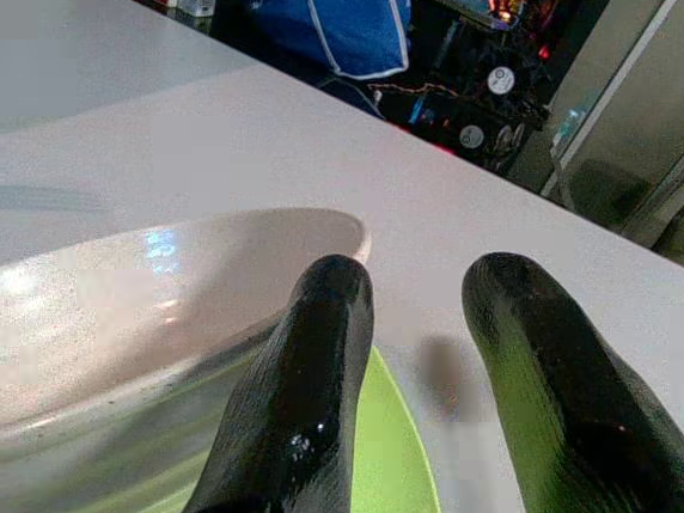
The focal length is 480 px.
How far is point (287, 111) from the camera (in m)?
0.490
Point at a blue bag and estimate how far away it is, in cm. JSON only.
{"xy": [339, 13], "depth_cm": 67.9}
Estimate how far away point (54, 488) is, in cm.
9.4
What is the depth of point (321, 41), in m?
0.685
